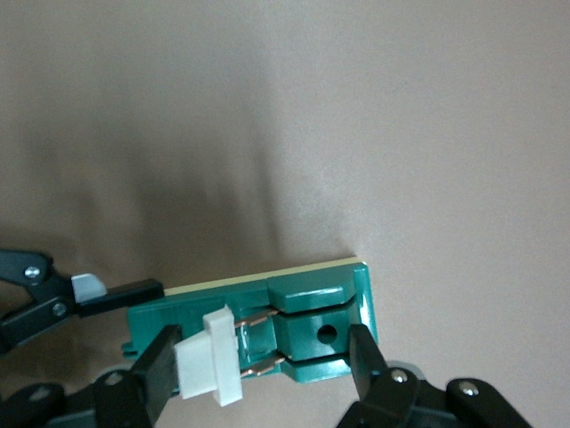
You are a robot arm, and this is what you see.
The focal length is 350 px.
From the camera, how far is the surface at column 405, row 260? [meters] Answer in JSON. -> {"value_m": 0.200}
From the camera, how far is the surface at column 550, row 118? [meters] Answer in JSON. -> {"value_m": 0.202}
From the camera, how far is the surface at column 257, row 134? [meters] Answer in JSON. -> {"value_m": 0.188}
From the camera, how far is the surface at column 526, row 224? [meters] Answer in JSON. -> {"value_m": 0.205}
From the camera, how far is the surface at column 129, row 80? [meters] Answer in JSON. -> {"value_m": 0.180}
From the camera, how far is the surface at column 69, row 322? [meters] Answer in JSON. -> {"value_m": 0.185}
